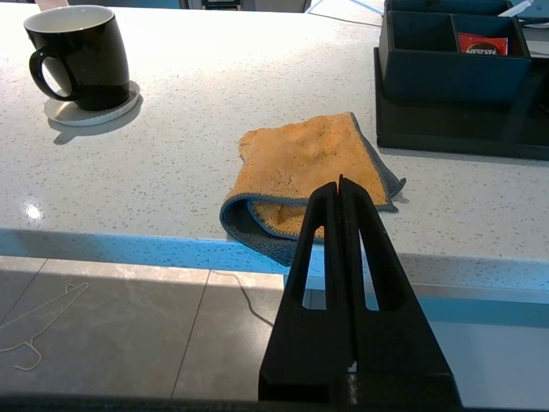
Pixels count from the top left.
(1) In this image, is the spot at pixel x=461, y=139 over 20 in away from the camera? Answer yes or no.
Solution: no
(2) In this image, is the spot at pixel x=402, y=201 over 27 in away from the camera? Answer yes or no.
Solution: no
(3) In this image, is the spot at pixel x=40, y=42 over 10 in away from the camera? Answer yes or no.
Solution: yes
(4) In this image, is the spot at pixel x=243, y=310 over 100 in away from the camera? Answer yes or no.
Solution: no
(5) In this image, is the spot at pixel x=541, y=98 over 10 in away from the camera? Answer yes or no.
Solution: yes
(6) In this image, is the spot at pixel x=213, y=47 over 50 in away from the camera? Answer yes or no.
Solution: no
